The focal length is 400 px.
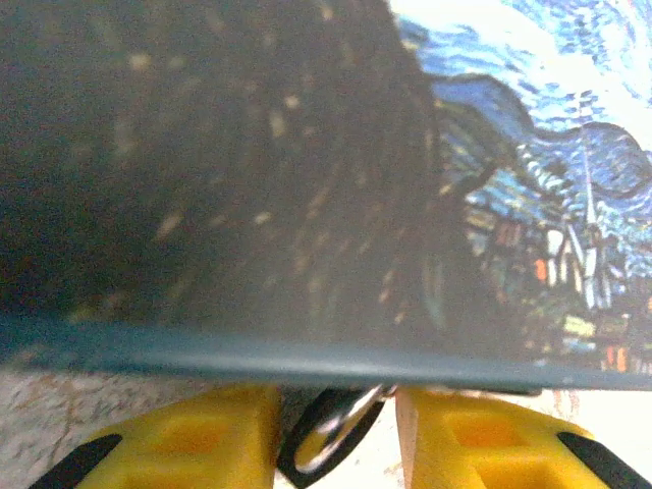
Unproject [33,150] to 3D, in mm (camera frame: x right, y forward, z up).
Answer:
(-24, 33, 8)

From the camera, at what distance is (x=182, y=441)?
0.071 meters

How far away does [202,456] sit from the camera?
59 mm

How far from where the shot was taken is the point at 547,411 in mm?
177

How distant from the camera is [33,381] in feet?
0.261

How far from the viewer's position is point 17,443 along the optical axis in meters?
0.077

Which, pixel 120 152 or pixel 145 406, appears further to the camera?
pixel 145 406

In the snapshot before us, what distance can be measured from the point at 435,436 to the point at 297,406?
54 mm

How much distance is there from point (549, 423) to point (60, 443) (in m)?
0.093

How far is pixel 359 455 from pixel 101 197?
0.369 feet

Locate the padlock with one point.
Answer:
(331, 433)

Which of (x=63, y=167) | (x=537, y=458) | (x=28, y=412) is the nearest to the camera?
(x=63, y=167)

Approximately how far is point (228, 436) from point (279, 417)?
31 millimetres

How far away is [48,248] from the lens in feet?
0.106

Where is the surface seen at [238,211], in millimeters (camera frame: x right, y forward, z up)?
(-9, 41, 3)

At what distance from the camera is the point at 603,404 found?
0.208 m

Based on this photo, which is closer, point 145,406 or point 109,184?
point 109,184

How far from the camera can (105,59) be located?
0.037m
